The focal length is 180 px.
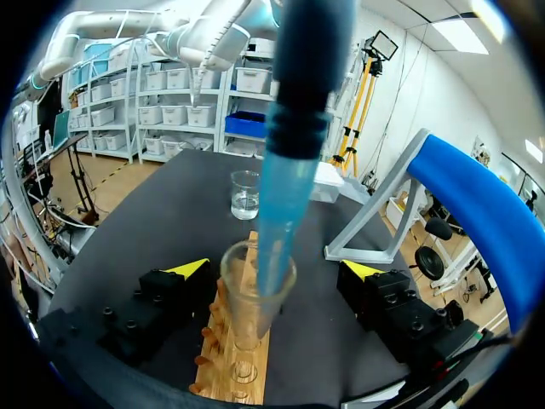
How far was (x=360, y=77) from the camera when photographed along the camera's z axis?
1.313 m

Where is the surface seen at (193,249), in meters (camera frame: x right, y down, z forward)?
(-0.142, 0.086, 0.277)

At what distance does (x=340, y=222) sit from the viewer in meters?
0.414

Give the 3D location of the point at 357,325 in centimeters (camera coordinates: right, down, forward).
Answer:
(12.4, 19.3, 20.5)

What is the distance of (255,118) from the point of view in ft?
6.450

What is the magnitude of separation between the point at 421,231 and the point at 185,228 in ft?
8.627

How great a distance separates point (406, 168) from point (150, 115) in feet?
7.500

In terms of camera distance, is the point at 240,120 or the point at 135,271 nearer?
the point at 135,271

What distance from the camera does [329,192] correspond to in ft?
1.515

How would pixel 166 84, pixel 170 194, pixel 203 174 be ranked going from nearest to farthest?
pixel 170 194 < pixel 203 174 < pixel 166 84

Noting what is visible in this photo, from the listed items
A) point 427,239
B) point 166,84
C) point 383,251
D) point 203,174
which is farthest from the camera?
point 427,239

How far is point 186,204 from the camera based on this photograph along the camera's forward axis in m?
0.367

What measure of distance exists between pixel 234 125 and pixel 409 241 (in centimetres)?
226.3

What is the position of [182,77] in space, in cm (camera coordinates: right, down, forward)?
(-97.5, -126.2, 136.7)

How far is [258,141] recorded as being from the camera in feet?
6.672

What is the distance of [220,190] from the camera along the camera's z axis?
0.435 metres

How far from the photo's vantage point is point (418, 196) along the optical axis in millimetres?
229

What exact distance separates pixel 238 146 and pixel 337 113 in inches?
44.52

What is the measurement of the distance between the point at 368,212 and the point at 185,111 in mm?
2054

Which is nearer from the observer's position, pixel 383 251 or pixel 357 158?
pixel 383 251

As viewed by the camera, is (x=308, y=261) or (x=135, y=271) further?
(x=308, y=261)

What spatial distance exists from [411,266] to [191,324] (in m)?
1.435

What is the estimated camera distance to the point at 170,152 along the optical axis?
5.846 ft
